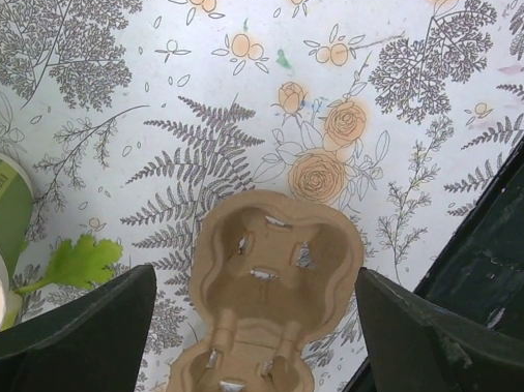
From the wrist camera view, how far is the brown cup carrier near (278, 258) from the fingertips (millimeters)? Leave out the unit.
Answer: 153
